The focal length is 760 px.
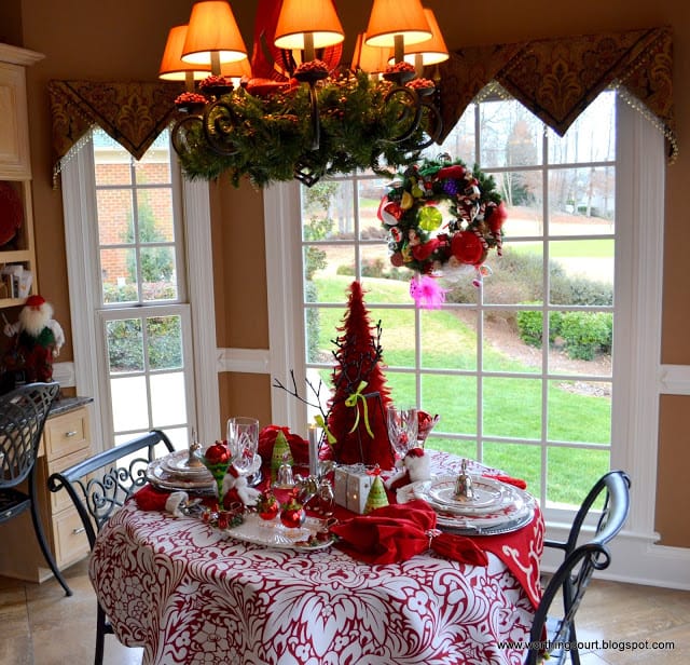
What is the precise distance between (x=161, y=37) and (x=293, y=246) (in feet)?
3.91

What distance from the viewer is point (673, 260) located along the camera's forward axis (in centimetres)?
313

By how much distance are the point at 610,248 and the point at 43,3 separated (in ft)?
9.20

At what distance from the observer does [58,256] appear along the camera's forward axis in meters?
3.63

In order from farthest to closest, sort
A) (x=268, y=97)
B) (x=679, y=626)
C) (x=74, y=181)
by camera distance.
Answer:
(x=74, y=181) → (x=679, y=626) → (x=268, y=97)

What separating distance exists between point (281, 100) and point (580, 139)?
1.90 metres

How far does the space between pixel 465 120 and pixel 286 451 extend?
1860 mm

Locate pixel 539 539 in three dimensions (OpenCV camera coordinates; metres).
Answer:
(0.53, 0.56, 2.04)

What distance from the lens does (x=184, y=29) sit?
2.06 metres

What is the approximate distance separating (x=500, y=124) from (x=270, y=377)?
1.66m

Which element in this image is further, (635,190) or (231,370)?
(231,370)

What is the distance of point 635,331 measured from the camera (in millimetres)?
3213

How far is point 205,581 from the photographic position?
5.84 feet

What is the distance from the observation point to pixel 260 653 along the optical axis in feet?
5.38

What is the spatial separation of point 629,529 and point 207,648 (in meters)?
2.21

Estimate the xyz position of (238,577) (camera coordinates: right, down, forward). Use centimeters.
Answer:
(-24, 56, 174)

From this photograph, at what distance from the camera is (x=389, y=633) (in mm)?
1675

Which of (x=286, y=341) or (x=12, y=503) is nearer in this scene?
(x=12, y=503)

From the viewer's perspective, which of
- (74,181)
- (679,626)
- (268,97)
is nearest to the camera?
(268,97)

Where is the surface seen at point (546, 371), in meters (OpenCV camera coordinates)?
(0.92, 0.18, 3.45)

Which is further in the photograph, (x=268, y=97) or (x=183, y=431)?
(x=183, y=431)

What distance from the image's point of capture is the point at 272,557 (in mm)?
1841

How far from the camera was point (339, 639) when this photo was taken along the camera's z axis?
5.52 ft
